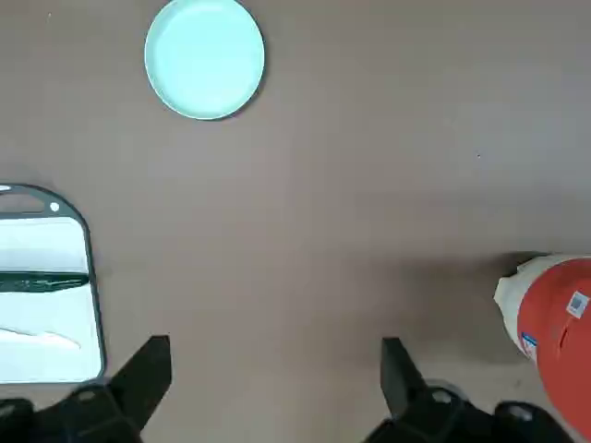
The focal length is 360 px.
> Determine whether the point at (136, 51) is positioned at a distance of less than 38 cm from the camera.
No
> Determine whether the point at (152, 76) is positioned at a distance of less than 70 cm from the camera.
Yes
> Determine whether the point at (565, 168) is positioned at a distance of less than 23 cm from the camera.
No
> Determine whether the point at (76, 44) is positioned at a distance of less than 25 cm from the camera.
No
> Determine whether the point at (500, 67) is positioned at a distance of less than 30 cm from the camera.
No
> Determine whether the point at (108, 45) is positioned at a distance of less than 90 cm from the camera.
Yes
